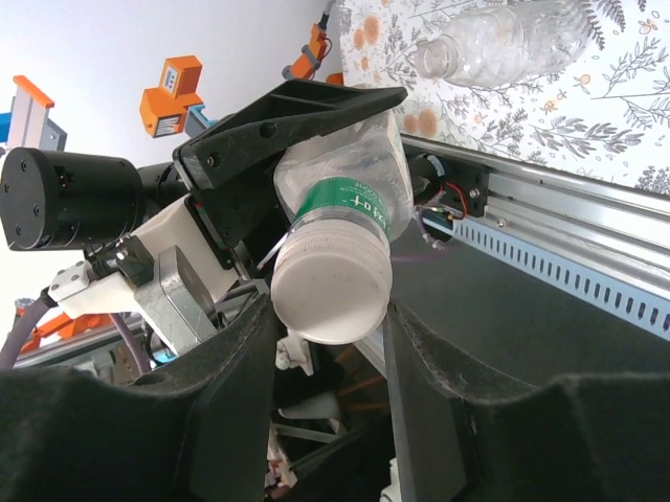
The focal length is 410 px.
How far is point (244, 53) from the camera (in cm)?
71.1
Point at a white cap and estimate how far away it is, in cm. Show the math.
Position in the image: (333, 277)
Opposite edges: (318, 342), (346, 221)
Span in the image = √((346 − 318)² + (342 − 221)²) = 124 px
True span ≈ 4.2 cm
Distance from the camera = focal length × true span ÷ span in the image = 410 × 4.2 ÷ 124 = 13.9 cm
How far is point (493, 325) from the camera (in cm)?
59.1
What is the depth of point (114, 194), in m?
0.246
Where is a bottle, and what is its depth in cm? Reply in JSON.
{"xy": [492, 46], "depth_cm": 32.1}
